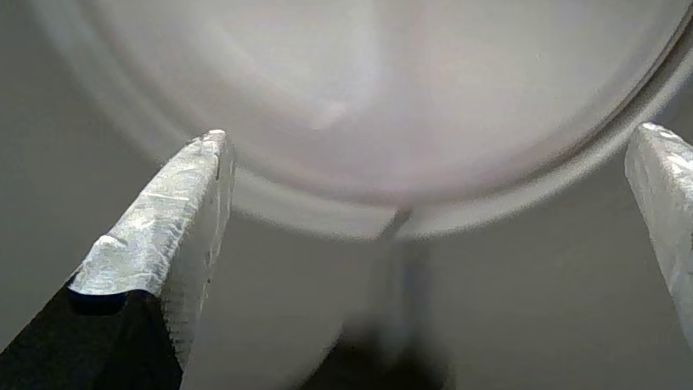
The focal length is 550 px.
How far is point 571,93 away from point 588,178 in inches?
3.63

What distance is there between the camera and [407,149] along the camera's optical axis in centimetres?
61.7

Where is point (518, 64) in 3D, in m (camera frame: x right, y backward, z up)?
(0.178, -0.555, 0.135)

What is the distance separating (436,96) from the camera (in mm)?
588

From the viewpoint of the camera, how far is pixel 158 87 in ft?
1.984

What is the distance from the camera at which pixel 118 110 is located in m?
0.584

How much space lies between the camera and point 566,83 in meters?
0.556

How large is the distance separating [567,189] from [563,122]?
2.80 inches

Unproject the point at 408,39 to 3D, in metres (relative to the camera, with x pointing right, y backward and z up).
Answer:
(0.065, -0.565, 0.162)

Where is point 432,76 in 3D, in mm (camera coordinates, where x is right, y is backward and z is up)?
(93, -579, 126)

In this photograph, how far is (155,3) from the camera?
1.876ft

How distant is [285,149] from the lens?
63.4 centimetres

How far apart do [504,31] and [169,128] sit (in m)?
0.364

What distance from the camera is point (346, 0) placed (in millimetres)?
559

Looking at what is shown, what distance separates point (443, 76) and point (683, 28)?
23.7 cm

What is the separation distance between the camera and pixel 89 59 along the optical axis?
572mm

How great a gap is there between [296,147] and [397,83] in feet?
0.447

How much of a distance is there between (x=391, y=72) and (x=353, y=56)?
1.74 inches
